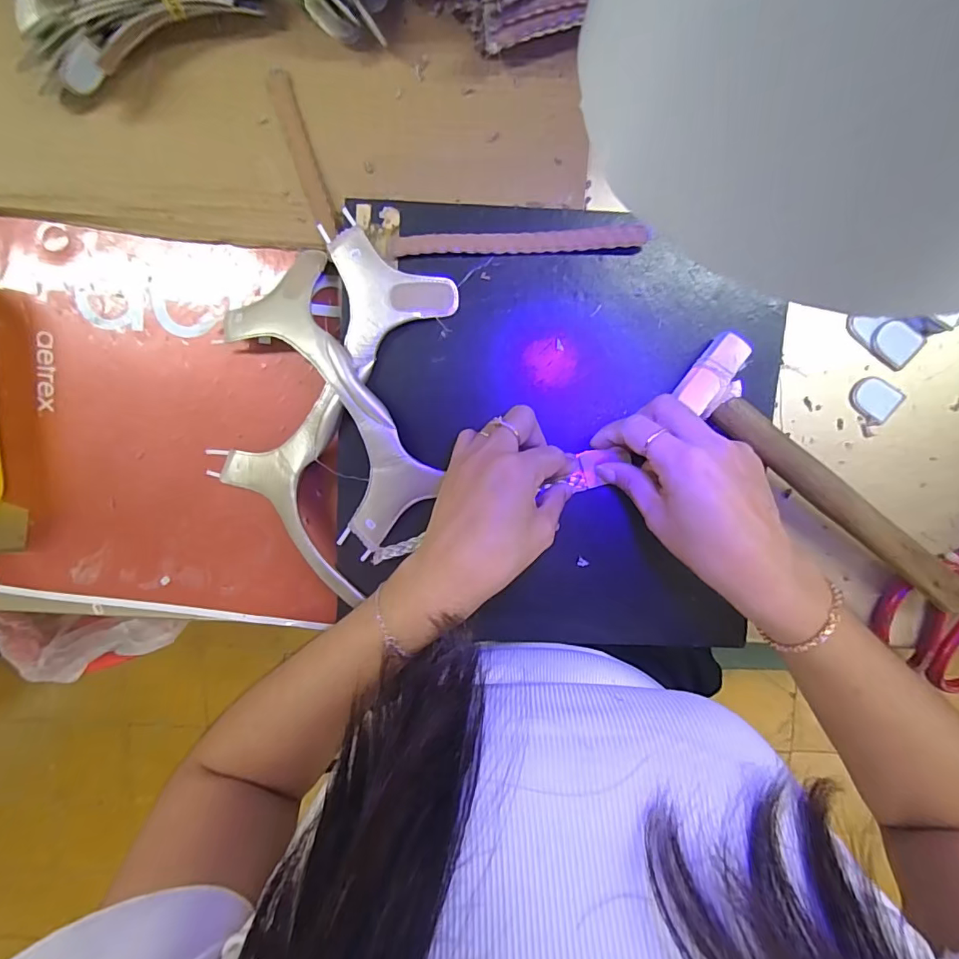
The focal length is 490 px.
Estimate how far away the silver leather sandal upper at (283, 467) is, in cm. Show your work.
Opposite edges: (356, 224), (310, 568)
Real span ~ 25.0 cm
Apparent span = sqrt((356 - 310)**2 + (568 - 224)**2) = 347 px
Distance = focal length * real span / apparent span = 490 * 25.0 / 347 = 35.3 cm
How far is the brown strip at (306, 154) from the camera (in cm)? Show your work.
Opposite edges: (274, 70), (333, 237)
Real span ~ 12.4 cm
Apparent span = sqrt((333 - 274)**2 + (237 - 70)**2) = 177 px
Distance = focal length * real span / apparent span = 490 * 12.4 / 177 = 34.3 cm
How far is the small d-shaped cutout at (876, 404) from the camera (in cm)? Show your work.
Opposite edges: (855, 383), (891, 415)
Real span ~ 3.6 cm
Apparent span = sqrt((891 - 855)**2 + (415 - 383)**2) = 48 px
Distance = focal length * real span / apparent span = 490 * 3.6 / 48 = 36.8 cm
